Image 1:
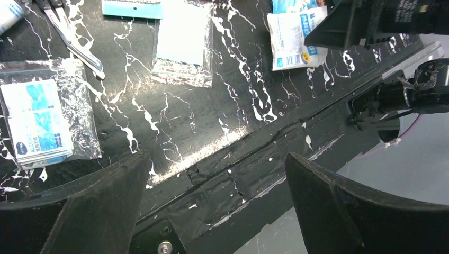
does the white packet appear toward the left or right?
right

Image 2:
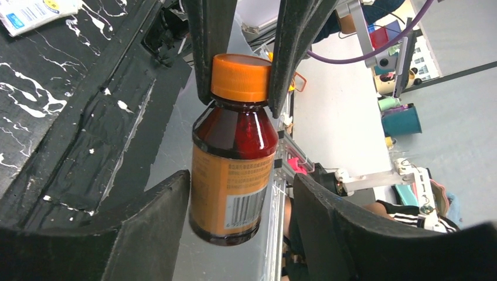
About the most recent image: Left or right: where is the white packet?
left

